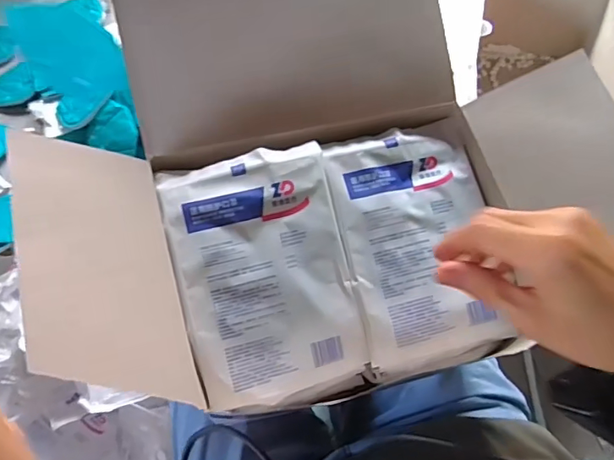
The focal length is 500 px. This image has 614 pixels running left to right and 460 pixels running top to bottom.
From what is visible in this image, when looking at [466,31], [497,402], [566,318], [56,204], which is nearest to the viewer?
[566,318]

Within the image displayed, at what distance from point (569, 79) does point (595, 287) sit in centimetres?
19.1

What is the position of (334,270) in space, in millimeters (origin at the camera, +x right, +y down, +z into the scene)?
(21, 31, 382)

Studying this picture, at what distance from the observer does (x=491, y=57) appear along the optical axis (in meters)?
0.861

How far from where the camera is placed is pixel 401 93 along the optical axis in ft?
1.358

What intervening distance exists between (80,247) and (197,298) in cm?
9.1

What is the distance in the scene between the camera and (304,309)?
37.4 centimetres

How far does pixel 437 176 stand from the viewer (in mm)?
410

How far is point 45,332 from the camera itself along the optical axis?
265mm

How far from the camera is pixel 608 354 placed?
255 millimetres

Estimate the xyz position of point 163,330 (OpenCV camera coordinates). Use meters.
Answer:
(-0.092, 0.064, 0.321)

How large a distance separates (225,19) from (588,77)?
271 mm

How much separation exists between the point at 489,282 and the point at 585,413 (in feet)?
0.326

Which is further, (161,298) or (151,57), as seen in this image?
(151,57)

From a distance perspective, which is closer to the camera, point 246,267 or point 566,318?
point 566,318

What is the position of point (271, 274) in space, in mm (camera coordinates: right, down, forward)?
(-27, 33, 372)

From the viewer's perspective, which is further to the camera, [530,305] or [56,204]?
[56,204]

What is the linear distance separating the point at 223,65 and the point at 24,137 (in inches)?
6.26

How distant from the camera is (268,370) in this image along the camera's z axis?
14.49 inches

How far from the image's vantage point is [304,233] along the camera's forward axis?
1.245ft

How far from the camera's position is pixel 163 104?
1.243 feet

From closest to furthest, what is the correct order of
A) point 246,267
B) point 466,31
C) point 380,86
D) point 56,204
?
point 56,204
point 246,267
point 380,86
point 466,31

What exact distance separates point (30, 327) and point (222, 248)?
14.0 centimetres
